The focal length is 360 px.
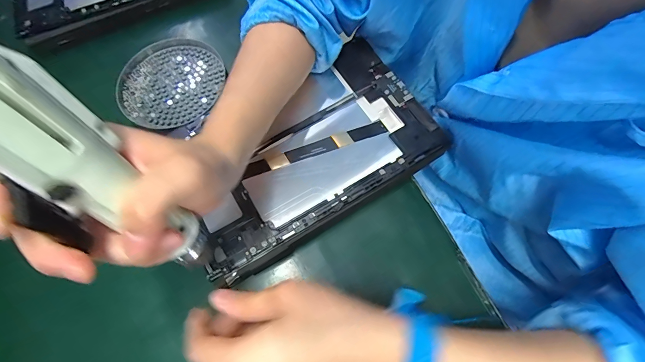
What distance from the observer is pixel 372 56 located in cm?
36.6

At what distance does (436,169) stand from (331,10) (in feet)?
0.609

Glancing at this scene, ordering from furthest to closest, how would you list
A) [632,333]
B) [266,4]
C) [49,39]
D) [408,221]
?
[49,39] → [408,221] → [266,4] → [632,333]

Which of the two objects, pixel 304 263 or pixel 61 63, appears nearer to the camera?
pixel 304 263

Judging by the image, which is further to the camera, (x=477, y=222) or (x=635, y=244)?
(x=477, y=222)

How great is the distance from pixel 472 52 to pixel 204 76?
0.883 ft

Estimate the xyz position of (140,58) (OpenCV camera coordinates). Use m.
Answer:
(-0.201, -0.135, 0.389)

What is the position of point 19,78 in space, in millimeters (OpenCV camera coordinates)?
(-112, -38, 129)

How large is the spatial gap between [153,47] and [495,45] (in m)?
0.345

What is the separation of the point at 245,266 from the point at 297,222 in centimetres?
5.6

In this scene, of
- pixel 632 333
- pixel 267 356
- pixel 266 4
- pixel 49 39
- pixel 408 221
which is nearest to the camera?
pixel 267 356

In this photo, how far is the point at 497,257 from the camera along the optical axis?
421 mm

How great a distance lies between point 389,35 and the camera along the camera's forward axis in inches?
13.29

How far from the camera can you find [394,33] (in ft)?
1.097

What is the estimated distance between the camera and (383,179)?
318 millimetres

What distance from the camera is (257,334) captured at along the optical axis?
0.206 meters

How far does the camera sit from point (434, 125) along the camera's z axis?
1.089ft

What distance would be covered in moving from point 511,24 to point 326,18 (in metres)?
0.165

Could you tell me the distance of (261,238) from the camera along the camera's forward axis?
0.301m

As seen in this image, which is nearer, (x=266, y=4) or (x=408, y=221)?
(x=266, y=4)

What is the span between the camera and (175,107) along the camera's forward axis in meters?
0.371

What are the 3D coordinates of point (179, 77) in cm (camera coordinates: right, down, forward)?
(-15.6, -11.3, 38.6)

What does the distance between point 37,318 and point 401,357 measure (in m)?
0.292
